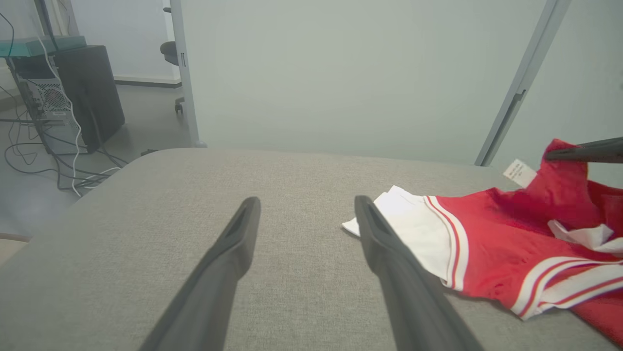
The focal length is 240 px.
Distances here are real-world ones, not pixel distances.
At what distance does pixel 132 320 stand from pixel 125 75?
3.060 metres

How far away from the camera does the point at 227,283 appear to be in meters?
0.070

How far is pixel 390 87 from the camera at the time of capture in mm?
717

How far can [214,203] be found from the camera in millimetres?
314

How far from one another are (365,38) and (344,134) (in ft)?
0.921

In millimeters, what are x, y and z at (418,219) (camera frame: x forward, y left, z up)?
(299, -136, -41)

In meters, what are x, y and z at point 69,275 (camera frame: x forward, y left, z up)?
(0.217, 0.231, -0.085)

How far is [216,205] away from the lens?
0.311 meters

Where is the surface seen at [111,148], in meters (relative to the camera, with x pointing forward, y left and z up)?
(1.284, 1.098, 0.210)

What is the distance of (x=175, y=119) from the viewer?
172.5 centimetres

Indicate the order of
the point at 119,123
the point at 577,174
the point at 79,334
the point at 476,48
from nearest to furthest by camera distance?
the point at 79,334 < the point at 577,174 < the point at 476,48 < the point at 119,123

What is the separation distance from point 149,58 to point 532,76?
115.26 inches

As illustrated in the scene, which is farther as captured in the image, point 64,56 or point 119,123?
point 119,123

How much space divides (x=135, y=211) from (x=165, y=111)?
1.893 meters

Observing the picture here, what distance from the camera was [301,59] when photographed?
26.59 inches

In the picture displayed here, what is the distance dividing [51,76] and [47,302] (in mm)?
1210

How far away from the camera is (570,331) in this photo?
0.207 metres

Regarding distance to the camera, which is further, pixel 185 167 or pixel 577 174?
pixel 185 167

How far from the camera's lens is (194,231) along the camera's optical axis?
270 millimetres

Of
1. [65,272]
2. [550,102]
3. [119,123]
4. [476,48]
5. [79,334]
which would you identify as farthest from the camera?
[119,123]

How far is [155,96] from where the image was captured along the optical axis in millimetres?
2162

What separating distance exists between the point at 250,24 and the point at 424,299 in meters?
0.757

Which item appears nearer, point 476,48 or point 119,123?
point 476,48
